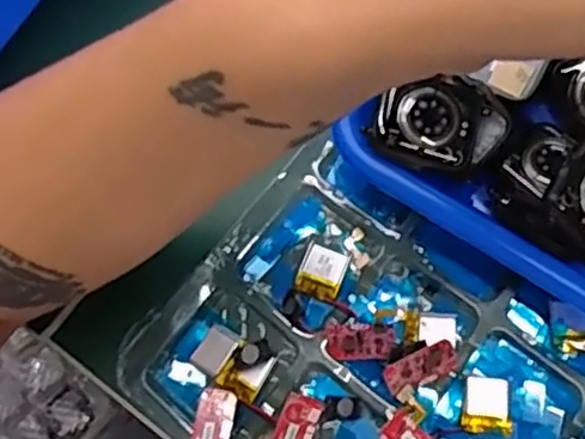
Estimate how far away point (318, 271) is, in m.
0.30
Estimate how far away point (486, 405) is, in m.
0.28
